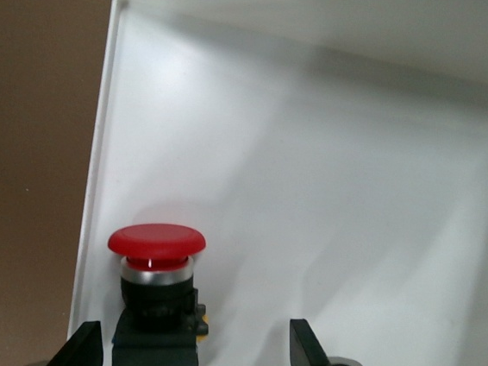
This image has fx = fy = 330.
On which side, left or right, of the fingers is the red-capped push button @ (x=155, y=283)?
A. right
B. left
B. left
